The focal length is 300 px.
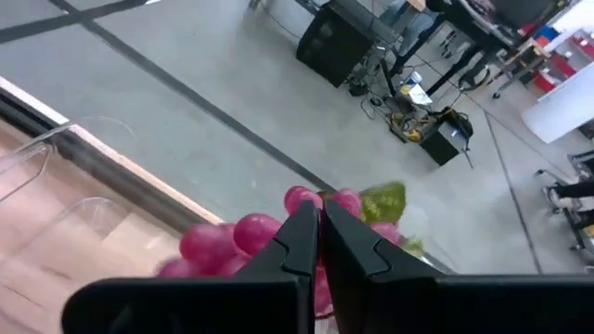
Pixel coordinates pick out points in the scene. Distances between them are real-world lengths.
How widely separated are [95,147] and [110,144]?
3.666ft

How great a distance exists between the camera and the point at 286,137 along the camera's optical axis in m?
1.92

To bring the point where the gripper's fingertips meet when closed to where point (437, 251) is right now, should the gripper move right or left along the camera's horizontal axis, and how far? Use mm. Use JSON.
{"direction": "right", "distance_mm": 960}

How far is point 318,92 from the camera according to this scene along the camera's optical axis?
2444mm

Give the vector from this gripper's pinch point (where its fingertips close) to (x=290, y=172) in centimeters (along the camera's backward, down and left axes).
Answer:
(-164.4, 2.7, 4.2)

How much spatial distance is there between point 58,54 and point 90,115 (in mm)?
386

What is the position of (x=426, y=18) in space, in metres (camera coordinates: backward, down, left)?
(-2.786, -1.360, -1.219)

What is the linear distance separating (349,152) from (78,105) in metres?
1.61

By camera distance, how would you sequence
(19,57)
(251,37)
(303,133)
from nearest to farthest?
(19,57) → (303,133) → (251,37)

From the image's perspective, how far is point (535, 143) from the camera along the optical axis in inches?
189.40

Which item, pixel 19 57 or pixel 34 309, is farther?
pixel 19 57

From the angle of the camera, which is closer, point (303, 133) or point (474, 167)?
point (303, 133)

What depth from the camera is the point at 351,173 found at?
2.05m

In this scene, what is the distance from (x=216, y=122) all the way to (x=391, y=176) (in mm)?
1354

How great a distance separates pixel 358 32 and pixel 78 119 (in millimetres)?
1873

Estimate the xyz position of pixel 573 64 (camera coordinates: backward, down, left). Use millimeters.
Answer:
(-4770, -1590, -4433)

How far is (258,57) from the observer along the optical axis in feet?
7.48

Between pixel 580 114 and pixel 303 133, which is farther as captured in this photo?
pixel 580 114

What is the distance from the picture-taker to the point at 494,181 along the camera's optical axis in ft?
10.69

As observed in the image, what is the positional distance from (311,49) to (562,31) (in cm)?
470.0

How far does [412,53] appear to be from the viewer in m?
2.95

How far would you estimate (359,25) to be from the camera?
2.24 meters

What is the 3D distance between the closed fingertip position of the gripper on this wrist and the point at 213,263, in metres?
0.05

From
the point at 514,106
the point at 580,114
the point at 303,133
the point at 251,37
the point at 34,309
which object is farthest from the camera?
the point at 514,106

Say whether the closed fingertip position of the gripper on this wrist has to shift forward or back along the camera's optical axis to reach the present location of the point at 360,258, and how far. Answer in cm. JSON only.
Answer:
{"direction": "back", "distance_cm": 4.4}

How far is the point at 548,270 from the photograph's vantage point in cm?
272.6

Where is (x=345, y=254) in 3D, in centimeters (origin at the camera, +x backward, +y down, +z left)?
(-7.2, 2.2, -1.2)
